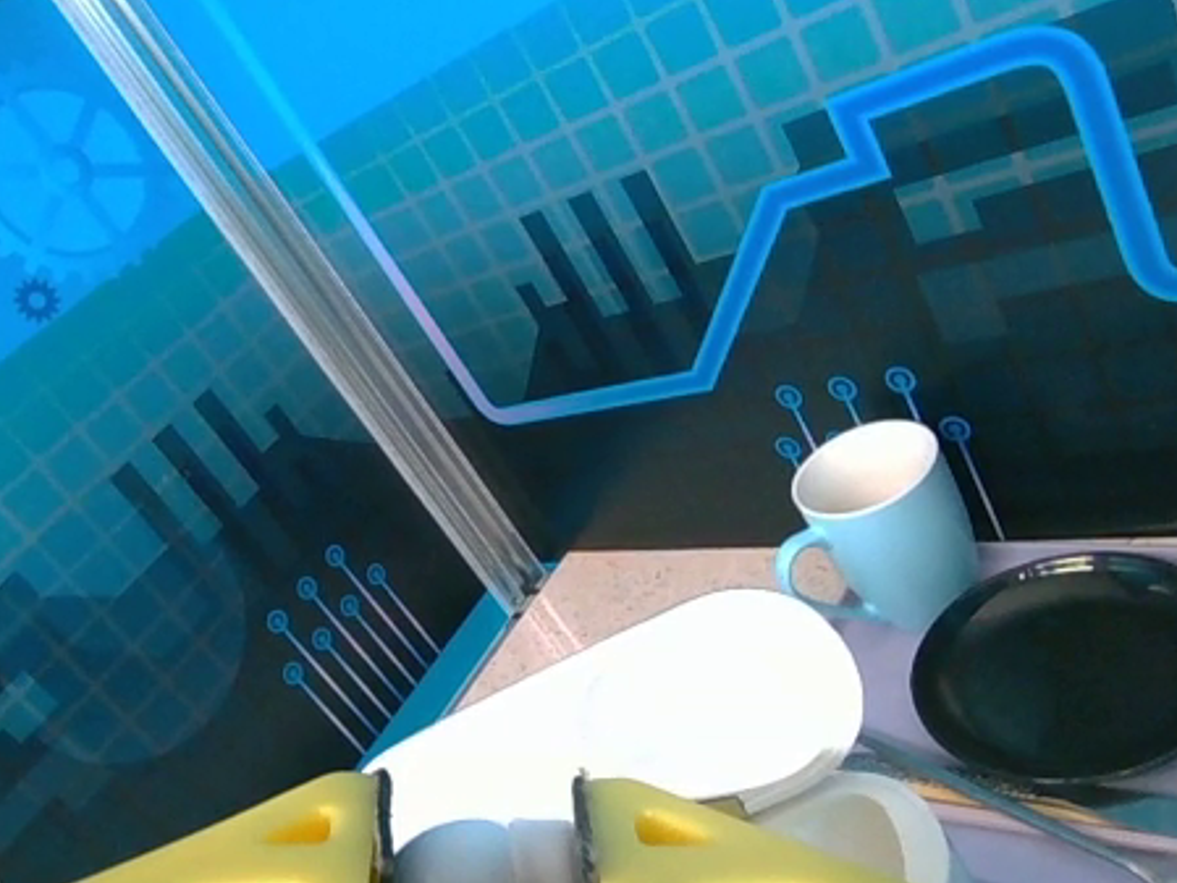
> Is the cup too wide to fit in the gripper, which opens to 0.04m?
Yes
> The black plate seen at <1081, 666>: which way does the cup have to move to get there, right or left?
Right
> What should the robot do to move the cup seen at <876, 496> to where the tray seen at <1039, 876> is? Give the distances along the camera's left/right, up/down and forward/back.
Right: 0.01m, down: 0.16m and back: 0.15m
